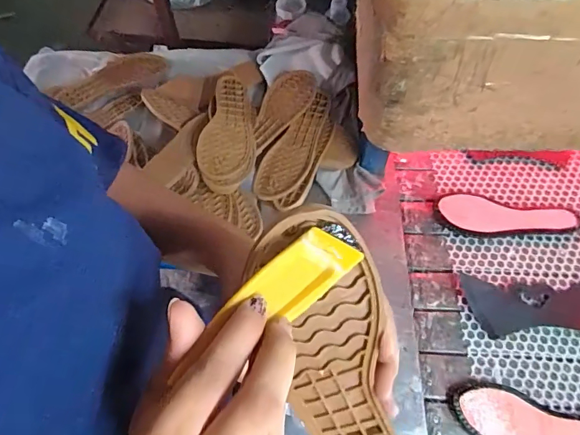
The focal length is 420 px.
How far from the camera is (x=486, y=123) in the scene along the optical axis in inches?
23.71

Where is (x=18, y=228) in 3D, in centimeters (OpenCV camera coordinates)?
(-12.7, 0.5, 19.0)

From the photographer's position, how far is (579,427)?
59.0cm

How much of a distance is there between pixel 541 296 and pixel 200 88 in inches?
27.04

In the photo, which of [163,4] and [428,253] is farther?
[163,4]

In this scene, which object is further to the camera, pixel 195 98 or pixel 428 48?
pixel 195 98

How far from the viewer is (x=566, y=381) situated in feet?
2.062

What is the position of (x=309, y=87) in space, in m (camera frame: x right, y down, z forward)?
(0.034, -0.242, 0.794)

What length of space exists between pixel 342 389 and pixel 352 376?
0.014 meters

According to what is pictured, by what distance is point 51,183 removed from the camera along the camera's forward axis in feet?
0.712

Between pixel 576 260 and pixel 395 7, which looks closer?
pixel 395 7

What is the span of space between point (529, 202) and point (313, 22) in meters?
0.523

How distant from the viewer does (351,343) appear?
11.13 inches

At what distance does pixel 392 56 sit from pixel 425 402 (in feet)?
1.544

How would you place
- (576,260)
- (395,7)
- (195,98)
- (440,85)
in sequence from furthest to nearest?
(195,98)
(576,260)
(440,85)
(395,7)

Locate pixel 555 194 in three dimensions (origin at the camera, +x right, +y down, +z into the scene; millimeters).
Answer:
(457, -39, 766)

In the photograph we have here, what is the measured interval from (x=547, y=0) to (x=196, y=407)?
0.509 metres

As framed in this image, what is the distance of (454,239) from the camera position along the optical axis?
2.399 ft

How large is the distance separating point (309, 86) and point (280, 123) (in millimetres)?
94

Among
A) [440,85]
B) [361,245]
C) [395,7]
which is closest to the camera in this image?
[361,245]

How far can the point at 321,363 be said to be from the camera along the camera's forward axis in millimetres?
288

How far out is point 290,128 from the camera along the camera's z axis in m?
0.771

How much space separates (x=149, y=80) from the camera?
853mm
